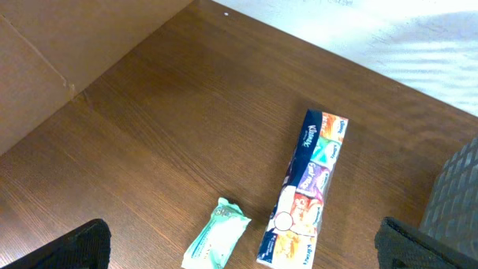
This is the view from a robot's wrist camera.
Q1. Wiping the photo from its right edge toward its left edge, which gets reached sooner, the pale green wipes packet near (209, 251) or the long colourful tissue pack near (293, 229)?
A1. The long colourful tissue pack.

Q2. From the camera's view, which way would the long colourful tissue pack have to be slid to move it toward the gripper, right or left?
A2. Left.

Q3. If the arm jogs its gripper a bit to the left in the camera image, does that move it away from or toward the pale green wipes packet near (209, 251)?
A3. Toward.

